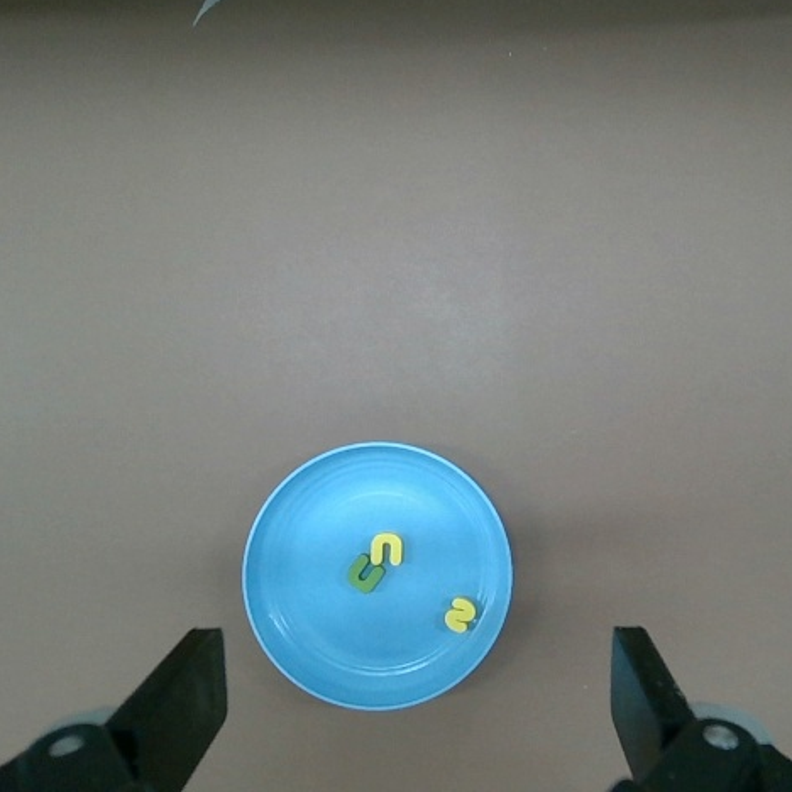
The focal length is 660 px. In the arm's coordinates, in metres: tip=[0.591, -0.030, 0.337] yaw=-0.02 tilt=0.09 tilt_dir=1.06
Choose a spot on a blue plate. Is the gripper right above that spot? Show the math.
Blue plate: at (303, 630)
Spot straight below the gripper: (431, 471)
Gap right in the picture ≈ -0.101 m
Gap up in the picture ≈ -0.119 m
Picture right, in the arm's axes = (cos(yaw), sin(yaw)) = (cos(-0.02), sin(-0.02)) = (1.000, -0.020)
Picture up, in the arm's axes = (-sin(yaw), cos(yaw)) = (0.020, 1.000)
Move = gap right × picture right + gap up × picture up = -0.101 × (1.000, -0.020) + (-0.119) × (0.020, 1.000) = (-0.103, -0.117) m
New position = tip + move = (0.591, -0.030) + (-0.103, -0.117) = (0.488, -0.147) m
Distance to move = √((-0.103)² + (-0.117)²) = 0.156 m
Lined up (within 0.02 m)? 0.156 ≥ 0.02, so no
